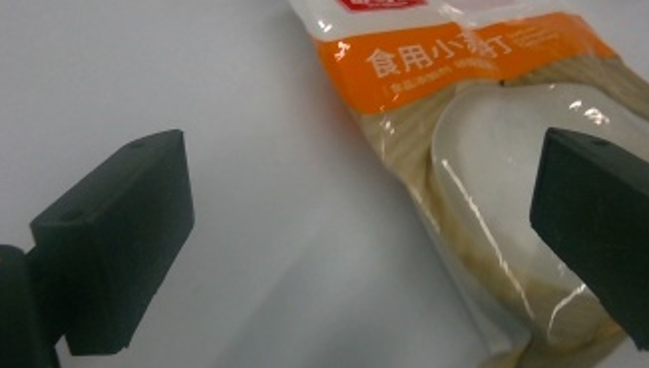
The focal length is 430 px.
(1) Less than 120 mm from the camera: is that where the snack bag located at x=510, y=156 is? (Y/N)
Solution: N
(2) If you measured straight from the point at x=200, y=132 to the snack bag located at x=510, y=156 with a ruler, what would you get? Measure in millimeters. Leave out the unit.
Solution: 112
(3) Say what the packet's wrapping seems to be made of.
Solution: It seems to be made of shiny, partly clear plastic film.
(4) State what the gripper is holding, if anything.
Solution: Nothing; its jaws are open.
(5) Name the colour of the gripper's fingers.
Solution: The gripper's fingers are a very dark grey-green, almost black.
